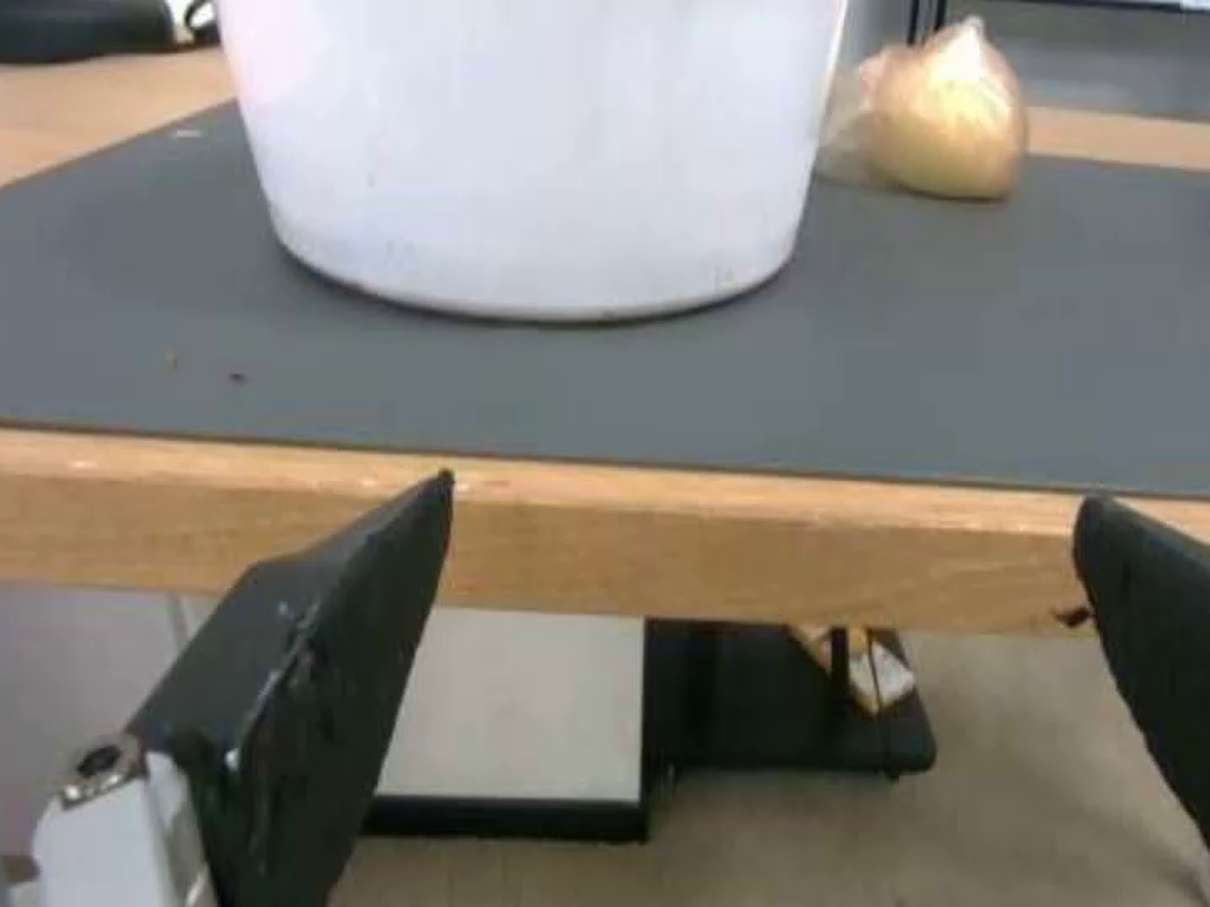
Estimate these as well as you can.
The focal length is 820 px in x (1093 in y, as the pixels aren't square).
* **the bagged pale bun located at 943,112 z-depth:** 39cm
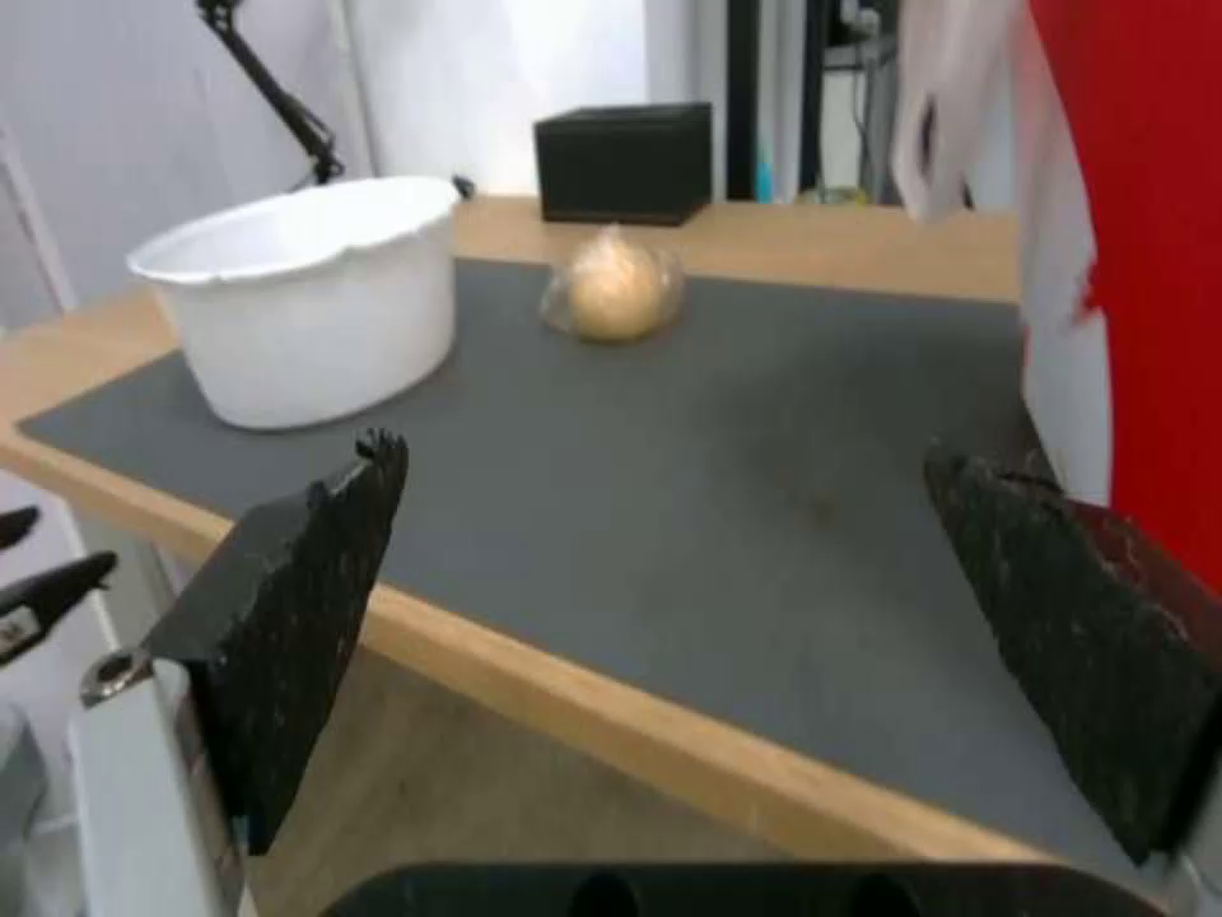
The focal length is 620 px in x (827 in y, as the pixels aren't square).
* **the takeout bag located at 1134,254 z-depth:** 17cm
